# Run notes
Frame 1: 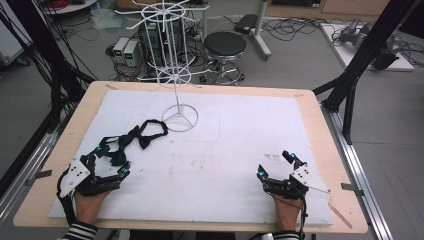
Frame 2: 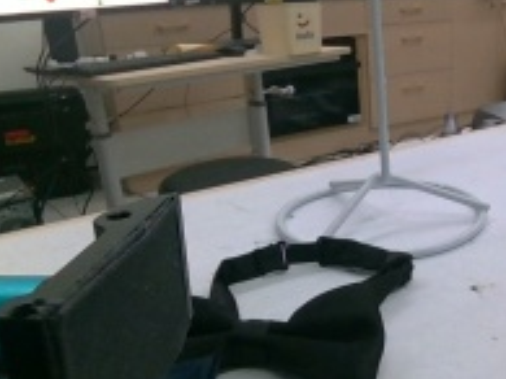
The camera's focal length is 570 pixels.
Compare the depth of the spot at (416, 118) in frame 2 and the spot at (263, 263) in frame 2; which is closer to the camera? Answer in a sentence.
Between the spot at (263, 263) in frame 2 and the spot at (416, 118) in frame 2, the nearer to the camera turns out to be the spot at (263, 263) in frame 2.
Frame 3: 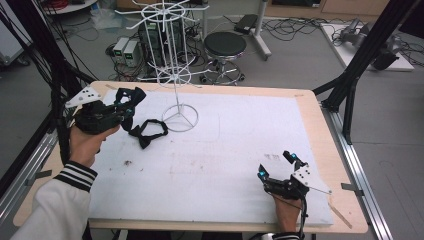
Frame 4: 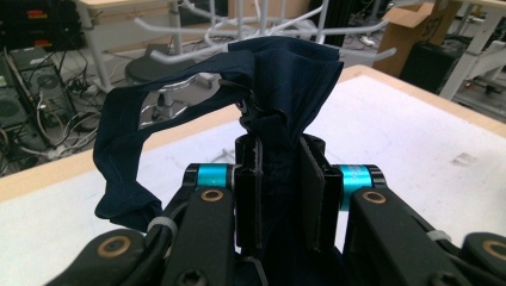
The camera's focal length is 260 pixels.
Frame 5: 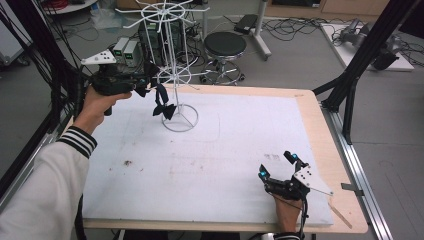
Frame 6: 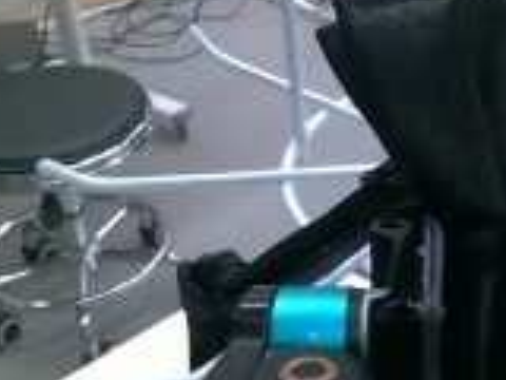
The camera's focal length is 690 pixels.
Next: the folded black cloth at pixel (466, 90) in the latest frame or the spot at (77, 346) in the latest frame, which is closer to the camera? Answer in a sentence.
Looking at the folded black cloth at pixel (466, 90) in the latest frame and the spot at (77, 346) in the latest frame, the camera sits closer to the folded black cloth at pixel (466, 90) in the latest frame.
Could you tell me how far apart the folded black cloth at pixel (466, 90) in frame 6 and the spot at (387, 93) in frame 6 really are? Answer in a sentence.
The real-world distance between the folded black cloth at pixel (466, 90) in frame 6 and the spot at (387, 93) in frame 6 is approximately 1 centimeter.
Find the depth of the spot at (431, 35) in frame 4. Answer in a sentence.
The spot at (431, 35) in frame 4 has a depth from the camera of 200 centimeters.
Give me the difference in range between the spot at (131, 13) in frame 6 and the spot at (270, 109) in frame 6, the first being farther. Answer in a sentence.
From the camera, the spot at (131, 13) in frame 6 is more distant than the spot at (270, 109) in frame 6 by 62 centimeters.
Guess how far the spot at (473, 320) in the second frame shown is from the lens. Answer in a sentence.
The camera depth at the spot at (473, 320) in the second frame shown is 24 centimeters.
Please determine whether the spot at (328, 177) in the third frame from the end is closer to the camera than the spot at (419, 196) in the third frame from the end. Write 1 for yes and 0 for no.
1
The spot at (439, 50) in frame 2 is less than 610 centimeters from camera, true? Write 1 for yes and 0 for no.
1
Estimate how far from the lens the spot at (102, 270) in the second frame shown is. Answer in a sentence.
In camera coordinates, the spot at (102, 270) in the second frame shown has a depth of 8 centimeters.
